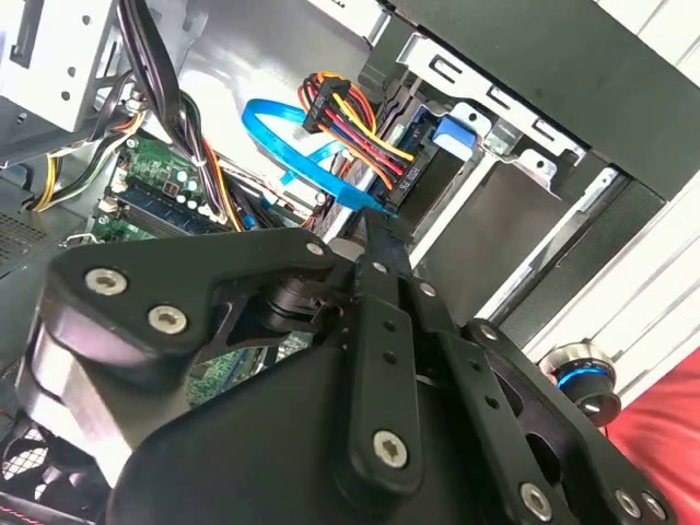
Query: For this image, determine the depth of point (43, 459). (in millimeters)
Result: 327 millimeters
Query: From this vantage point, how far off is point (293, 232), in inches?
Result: 4.5 inches
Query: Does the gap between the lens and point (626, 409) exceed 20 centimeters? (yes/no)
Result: yes
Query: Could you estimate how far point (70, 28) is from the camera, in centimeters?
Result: 15.7 centimeters
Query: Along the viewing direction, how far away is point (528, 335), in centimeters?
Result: 20.0 centimeters
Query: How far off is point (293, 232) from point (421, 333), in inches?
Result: 1.6 inches
